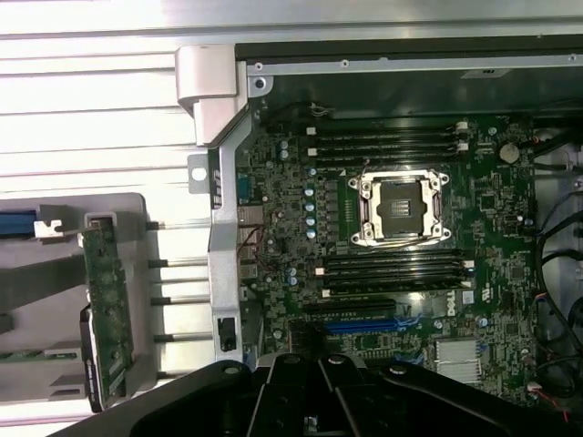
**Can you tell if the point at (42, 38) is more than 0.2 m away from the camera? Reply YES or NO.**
YES

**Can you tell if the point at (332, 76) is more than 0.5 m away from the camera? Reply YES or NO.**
NO

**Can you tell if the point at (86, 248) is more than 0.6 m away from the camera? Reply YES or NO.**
NO

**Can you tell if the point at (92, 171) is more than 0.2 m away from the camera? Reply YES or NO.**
YES

